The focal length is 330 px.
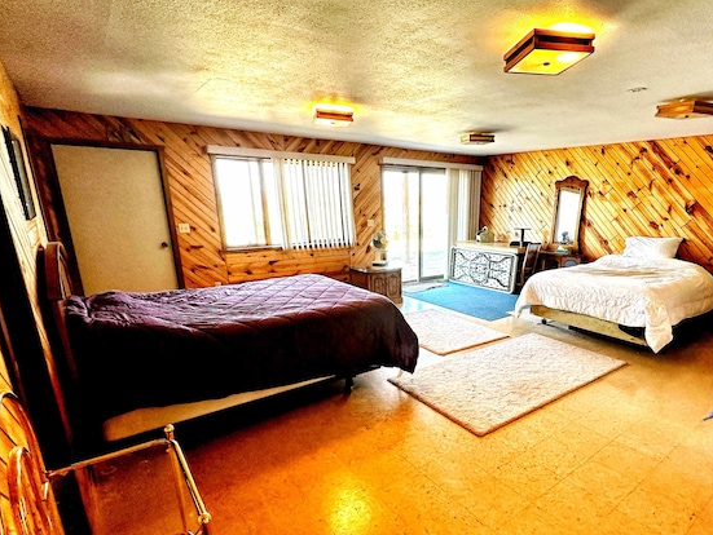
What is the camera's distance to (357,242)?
516 centimetres

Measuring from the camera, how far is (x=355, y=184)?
197 inches

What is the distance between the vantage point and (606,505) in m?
1.59

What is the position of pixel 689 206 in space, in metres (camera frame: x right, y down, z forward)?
(4.17, -0.77, 4.00)

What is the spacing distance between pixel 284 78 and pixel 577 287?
136 inches

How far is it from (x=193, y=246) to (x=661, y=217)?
5.96 metres

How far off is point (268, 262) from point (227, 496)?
2994 mm

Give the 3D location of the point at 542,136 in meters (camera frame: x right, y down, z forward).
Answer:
(2.39, -1.68, 4.17)

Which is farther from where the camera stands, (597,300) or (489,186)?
(489,186)

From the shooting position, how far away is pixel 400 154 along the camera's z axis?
5.35 metres

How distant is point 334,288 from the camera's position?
3017mm

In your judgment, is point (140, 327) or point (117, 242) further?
point (117, 242)

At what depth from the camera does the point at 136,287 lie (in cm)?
372

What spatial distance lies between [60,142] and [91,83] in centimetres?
124

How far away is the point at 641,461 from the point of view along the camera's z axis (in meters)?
1.84

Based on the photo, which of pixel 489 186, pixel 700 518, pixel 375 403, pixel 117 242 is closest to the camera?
pixel 700 518

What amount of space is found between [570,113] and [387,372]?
2.93 metres

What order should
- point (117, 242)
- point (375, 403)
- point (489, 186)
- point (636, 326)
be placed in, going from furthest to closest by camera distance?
point (489, 186) → point (117, 242) → point (636, 326) → point (375, 403)

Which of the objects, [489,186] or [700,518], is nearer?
[700,518]

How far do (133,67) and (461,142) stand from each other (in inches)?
140

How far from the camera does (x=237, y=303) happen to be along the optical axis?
274 cm

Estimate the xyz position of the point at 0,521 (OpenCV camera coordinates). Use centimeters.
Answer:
(-61, 44, 61)

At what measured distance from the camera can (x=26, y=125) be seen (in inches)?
121
